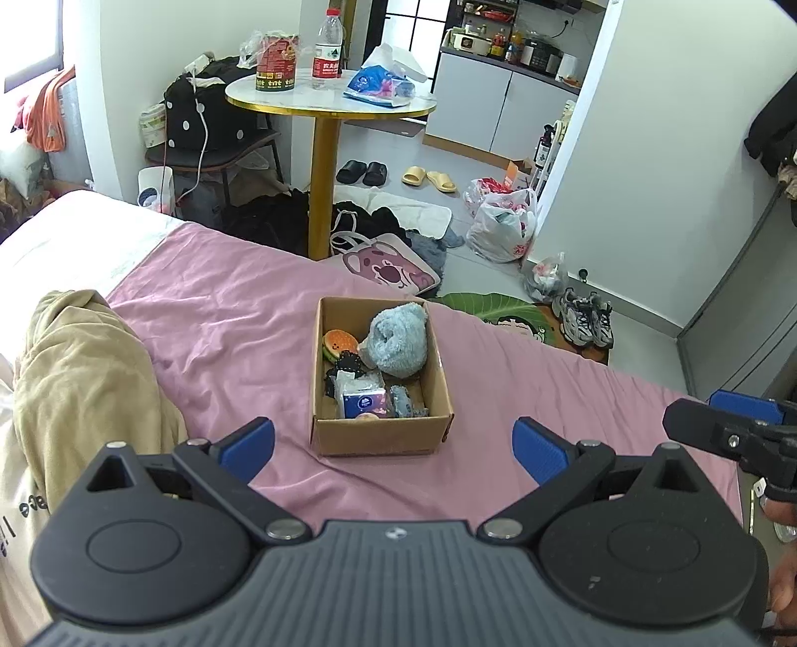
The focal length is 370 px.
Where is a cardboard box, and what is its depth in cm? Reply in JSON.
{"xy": [333, 436], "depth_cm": 39.2}
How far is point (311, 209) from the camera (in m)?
1.086
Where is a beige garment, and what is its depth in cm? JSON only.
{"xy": [87, 389], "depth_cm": 28.2}
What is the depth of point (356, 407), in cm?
43.0
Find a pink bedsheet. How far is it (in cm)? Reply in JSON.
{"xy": [222, 311], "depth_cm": 56.0}
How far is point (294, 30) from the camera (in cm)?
102.5
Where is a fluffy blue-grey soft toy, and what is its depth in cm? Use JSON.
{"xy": [394, 347], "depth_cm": 46.3}
